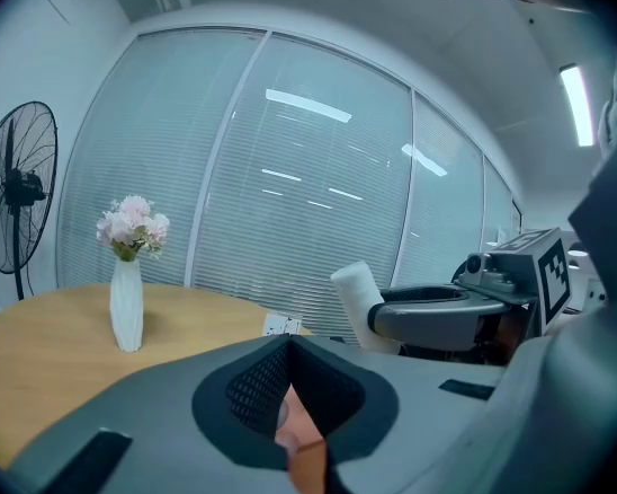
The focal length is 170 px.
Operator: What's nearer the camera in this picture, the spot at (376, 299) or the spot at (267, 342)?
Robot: The spot at (267, 342)
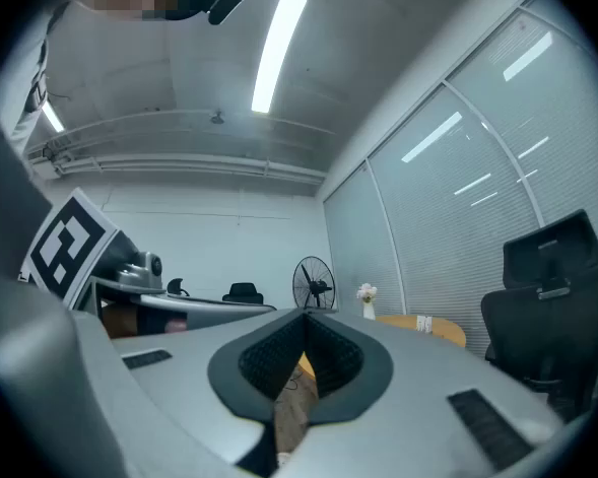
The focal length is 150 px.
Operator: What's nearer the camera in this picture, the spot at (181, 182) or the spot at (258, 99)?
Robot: The spot at (258, 99)
